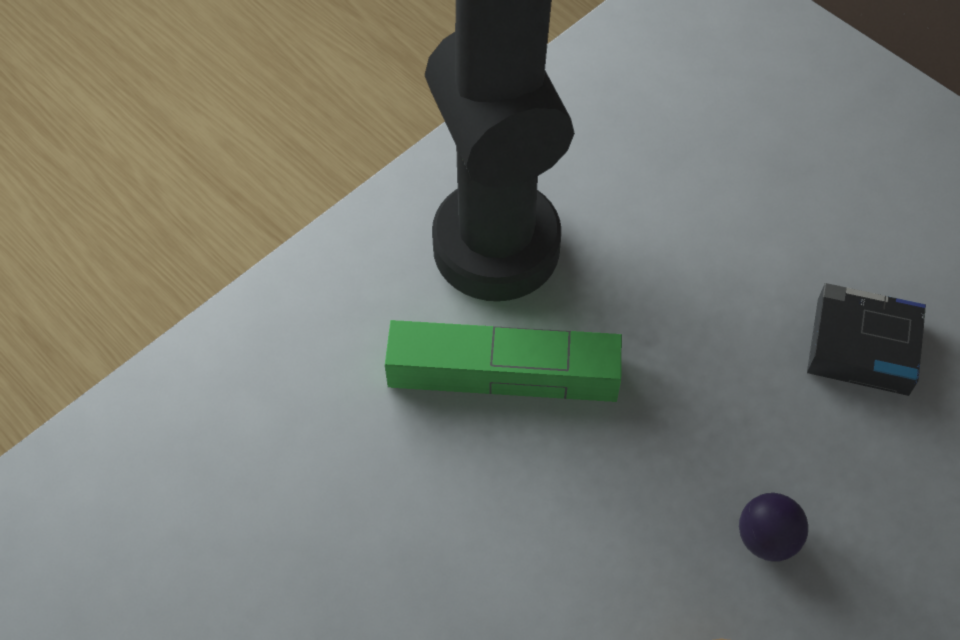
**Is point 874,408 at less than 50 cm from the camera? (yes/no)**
no

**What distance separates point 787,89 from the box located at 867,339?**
29.0 cm

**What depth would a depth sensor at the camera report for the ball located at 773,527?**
90.2 cm

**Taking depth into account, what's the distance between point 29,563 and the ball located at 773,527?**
55.2 cm

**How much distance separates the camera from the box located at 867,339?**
100.6 cm

